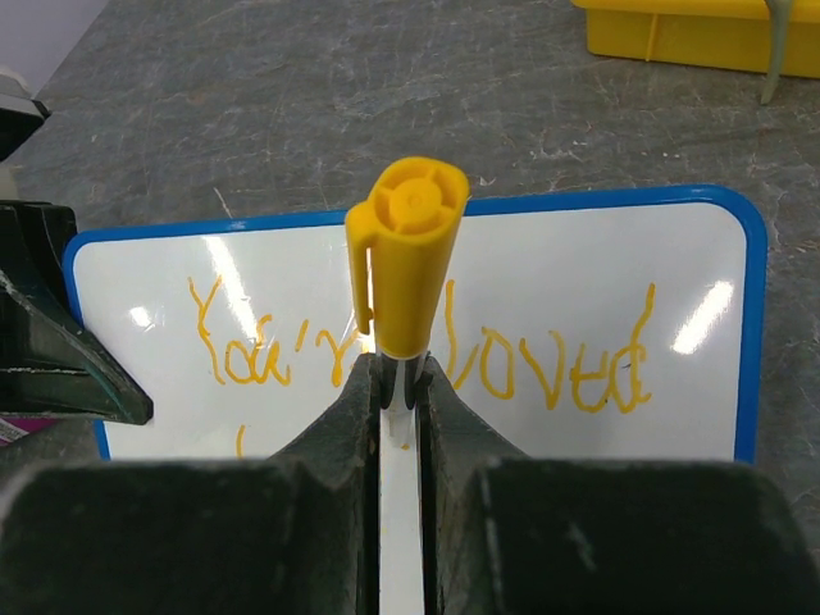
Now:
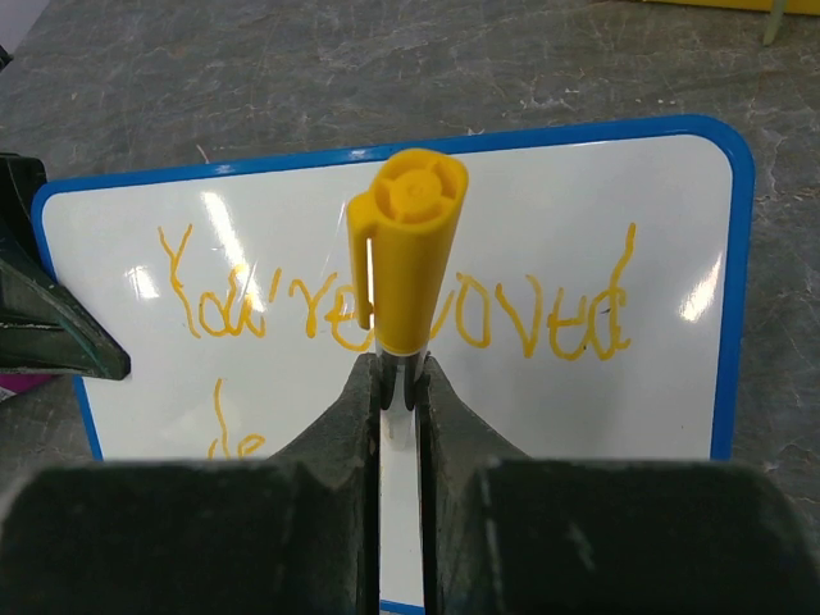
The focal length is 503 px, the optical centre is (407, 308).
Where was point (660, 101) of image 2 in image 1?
[665, 155]
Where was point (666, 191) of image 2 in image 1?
[685, 255]
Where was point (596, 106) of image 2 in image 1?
[603, 158]
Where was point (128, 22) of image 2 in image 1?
[149, 69]
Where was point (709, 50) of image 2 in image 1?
[709, 107]
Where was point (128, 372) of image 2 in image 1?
[151, 417]
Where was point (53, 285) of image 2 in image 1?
[80, 331]
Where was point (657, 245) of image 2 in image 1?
[677, 305]
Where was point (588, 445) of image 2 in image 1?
hidden
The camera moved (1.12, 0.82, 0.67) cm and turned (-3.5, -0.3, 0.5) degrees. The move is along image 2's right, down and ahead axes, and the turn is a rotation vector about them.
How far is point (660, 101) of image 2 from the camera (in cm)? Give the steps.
Match in image 1: (665, 155)
Lens distortion: small
Without the rotation = (665, 155) rotated by (3.5, 0.3, -0.5) degrees = (672, 118)
Shift in y = 118 - 101 = 17 px
Pixels from centre = 118 - 308 = -190 px
Depth = (focal length * move down - pixels from centre * move ahead) / shift = (503 * 0.82 - (-190) * 0.67) / 17 = (412.46 - (-127.3)) / 17 = 539.76 / 17 = 31.8 cm
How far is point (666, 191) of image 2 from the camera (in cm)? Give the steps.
Match in image 1: (685, 255)
Lens distortion: small
Without the rotation = (685, 255) rotated by (3.5, 0.3, -0.5) degrees = (690, 221)
Shift in y = 221 - 191 = 30 px
Pixels from centre = 221 - 308 = -87 px
Depth = (focal length * move down - pixels from centre * move ahead) / shift = (503 * 0.82 - (-87) * 0.67) / 30 = (412.46 - (-58.29)) / 30 = 470.75 / 30 = 15.7 cm
